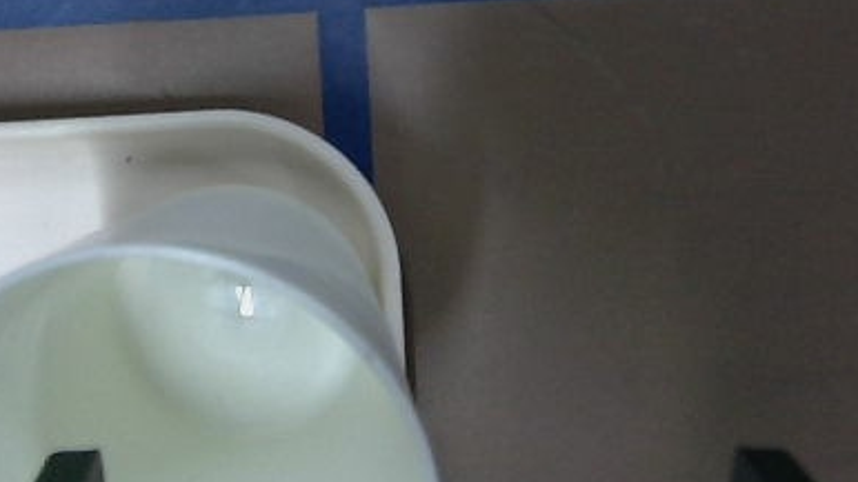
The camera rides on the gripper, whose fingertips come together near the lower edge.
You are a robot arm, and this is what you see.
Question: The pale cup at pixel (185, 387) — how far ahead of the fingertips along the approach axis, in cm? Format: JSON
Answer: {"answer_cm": 6.0}

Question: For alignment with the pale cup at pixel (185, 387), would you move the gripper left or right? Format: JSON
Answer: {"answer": "left"}

